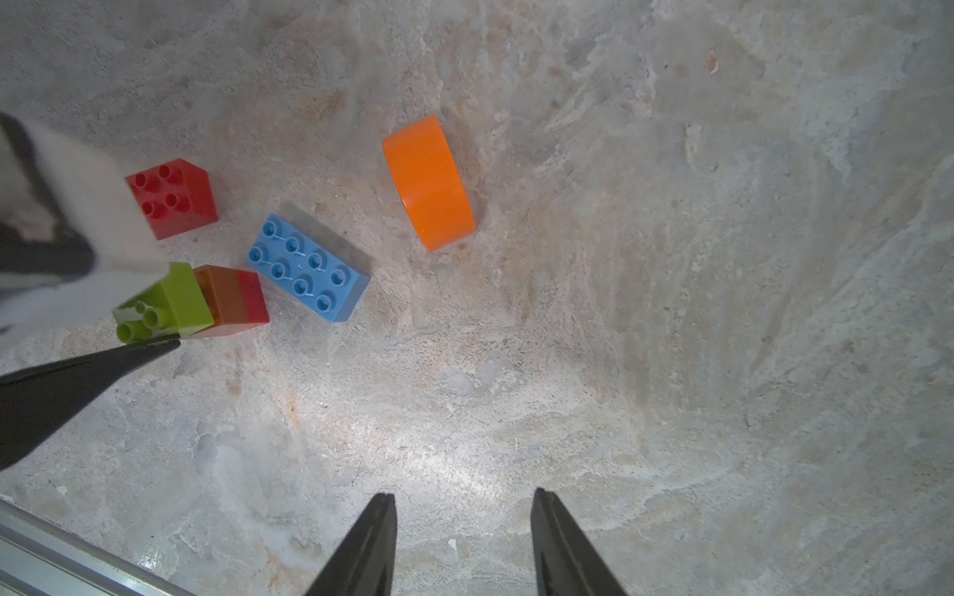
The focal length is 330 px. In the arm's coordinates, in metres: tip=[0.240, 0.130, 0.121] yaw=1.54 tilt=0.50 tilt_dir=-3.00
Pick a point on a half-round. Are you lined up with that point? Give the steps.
Half-round: at (428, 182)
Spot straight below the gripper: (481, 408)
Gap right in the picture: about -0.026 m
Gap up in the picture: about 0.114 m
Picture right, in the arm's axes = (cos(yaw), sin(yaw)) = (cos(1.54), sin(1.54)) = (0.031, 1.000)
Picture up, in the arm's axes = (-sin(yaw), cos(yaw)) = (-1.000, 0.031)
Move = gap right * picture right + gap up * picture up = -0.026 * (0.031, 1.000) + 0.114 * (-1.000, 0.031) = (-0.115, -0.022) m
Target = tip + move = (0.240, 0.130) + (-0.115, -0.022) = (0.125, 0.108) m
Distance to move = sqrt((-0.115)^2 + (-0.022)^2) = 0.117 m
Lined up (within 0.02 m)? 0.117 >= 0.02, so no
